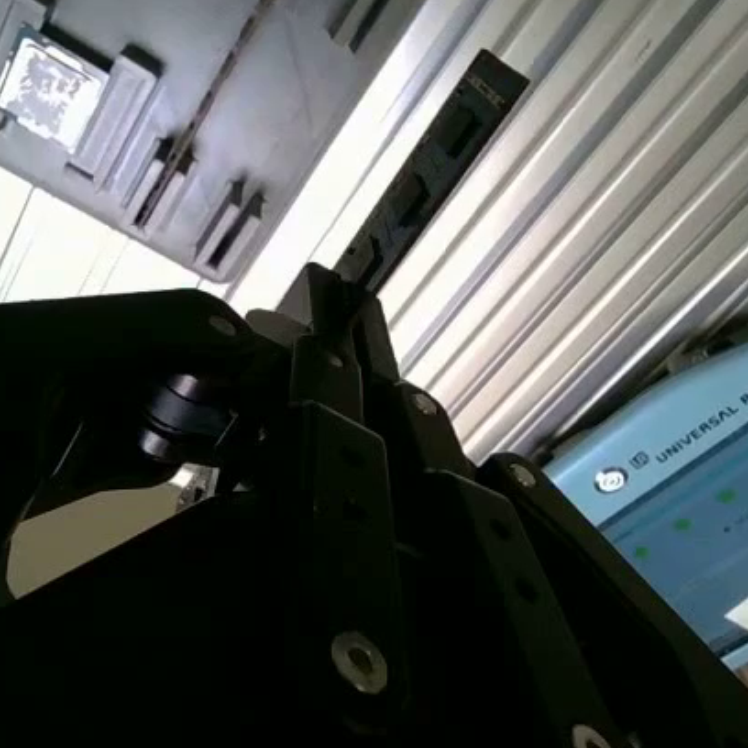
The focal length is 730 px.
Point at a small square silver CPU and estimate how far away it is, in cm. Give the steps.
Position in the image: (48, 87)
Endpoints: (5, 67), (92, 113)
Size in pixels = √((92 - 5)² + (113 - 67)²) = 98 px
Actual size ≈ 3.7 cm
Depth = focal length × actual size / size in pixels = 730 × 3.7 / 98 = 27.6 cm
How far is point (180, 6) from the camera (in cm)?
28.3
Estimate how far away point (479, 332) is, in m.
0.368
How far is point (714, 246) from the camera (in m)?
0.344
